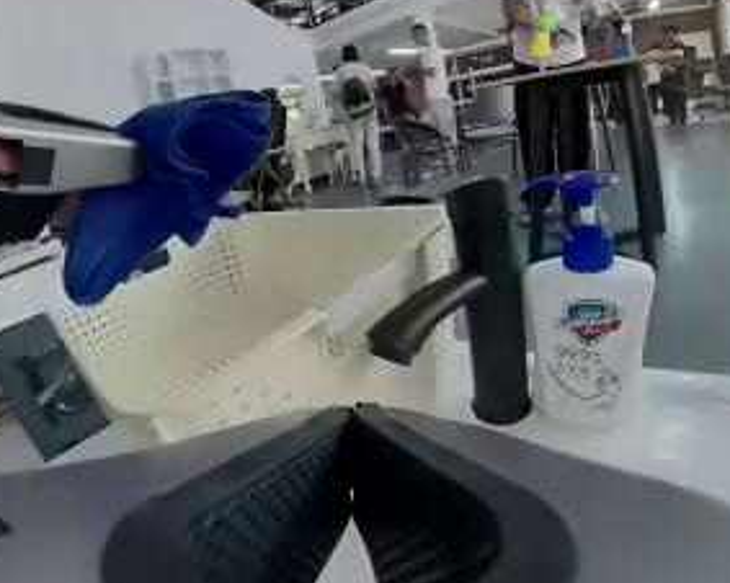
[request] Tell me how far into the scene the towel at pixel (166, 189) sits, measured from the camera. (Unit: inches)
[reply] I'd say 8.1in.
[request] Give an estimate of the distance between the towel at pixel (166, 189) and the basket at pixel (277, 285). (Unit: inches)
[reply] It comes to 10.4in.
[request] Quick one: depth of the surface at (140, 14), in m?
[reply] 2.768m from the camera.
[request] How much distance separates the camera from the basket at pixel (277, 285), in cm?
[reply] Its depth is about 46.5cm.
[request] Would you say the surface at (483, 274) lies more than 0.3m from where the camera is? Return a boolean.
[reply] false
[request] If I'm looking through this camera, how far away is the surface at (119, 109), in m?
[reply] The surface at (119, 109) sits about 2.819m away.
